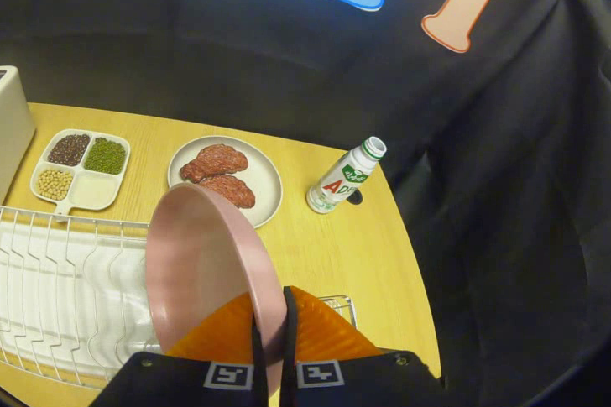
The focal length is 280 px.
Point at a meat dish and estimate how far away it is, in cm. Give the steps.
Pixel: (227, 178)
Endpoints: (210, 177), (255, 202)
Size in the image = √((255 − 210)² + (202 − 177)²) = 51 px
True size ≈ 9.0 cm
Distance from the camera = focal length × true size / size in the image = 280 × 9.0 / 51 = 49.4 cm
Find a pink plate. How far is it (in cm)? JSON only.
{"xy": [201, 263], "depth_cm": 21.5}
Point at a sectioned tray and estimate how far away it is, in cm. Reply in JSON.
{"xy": [83, 169], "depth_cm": 36.3}
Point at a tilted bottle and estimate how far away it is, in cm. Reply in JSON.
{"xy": [343, 178], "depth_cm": 43.9}
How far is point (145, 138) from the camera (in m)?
0.477
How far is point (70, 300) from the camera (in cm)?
25.3
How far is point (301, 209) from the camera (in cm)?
52.0
